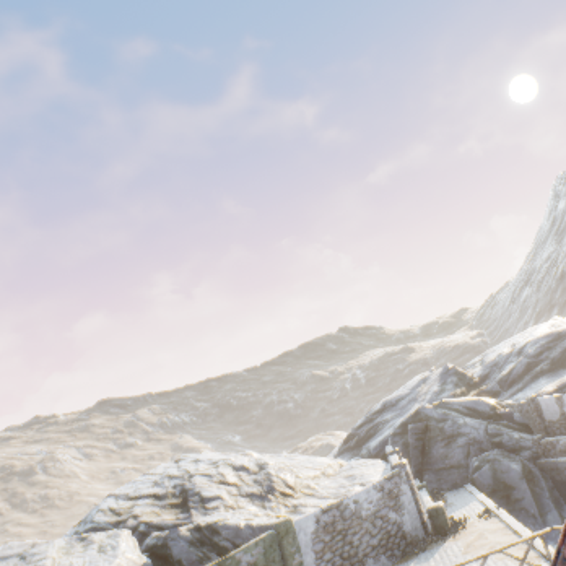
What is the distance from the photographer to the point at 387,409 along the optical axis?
41446 mm

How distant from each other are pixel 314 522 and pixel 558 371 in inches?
978

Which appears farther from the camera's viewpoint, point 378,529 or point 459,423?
point 459,423

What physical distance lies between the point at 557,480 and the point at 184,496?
63.3ft

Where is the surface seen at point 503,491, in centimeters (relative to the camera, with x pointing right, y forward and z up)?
(1200, 2756, -1119)

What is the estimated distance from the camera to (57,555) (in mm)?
21486

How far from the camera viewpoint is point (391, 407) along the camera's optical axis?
4133 cm

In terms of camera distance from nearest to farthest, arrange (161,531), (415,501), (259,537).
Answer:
(259,537)
(415,501)
(161,531)

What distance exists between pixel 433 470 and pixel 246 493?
11254mm

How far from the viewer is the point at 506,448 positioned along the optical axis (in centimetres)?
2920

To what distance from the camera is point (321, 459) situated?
3772 cm

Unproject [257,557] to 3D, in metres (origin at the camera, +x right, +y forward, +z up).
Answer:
(-0.60, 19.38, -9.33)

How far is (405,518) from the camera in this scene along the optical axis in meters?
22.1

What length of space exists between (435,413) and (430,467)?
122 inches

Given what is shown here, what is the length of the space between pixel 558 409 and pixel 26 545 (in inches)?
993

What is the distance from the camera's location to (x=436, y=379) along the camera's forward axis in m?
39.7

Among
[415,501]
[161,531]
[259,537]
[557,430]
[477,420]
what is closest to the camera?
[259,537]

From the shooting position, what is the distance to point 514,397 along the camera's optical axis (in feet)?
118

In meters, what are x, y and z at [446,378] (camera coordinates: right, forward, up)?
(12.85, 39.44, -7.33)

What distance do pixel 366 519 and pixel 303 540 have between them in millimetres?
2849

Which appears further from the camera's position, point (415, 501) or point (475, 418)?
point (475, 418)

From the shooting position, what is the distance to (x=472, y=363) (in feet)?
153

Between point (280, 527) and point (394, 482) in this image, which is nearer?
point (280, 527)
